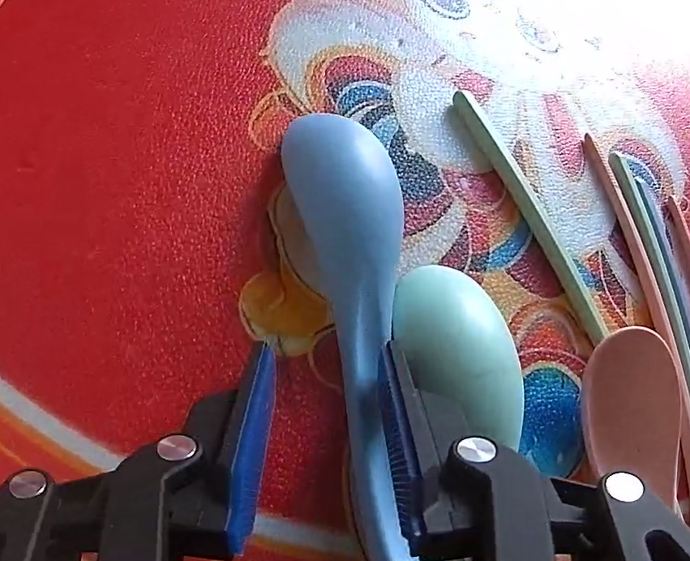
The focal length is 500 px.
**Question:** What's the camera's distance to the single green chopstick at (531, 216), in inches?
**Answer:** It's 6.6 in away.

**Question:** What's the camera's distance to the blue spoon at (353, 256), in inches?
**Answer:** It's 5.1 in away.

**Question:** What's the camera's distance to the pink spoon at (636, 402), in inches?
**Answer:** It's 5.4 in away.

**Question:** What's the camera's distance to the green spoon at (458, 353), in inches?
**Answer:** It's 4.9 in away.

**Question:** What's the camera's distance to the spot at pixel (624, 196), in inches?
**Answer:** It's 7.3 in away.

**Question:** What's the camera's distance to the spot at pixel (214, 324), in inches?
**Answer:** It's 5.3 in away.

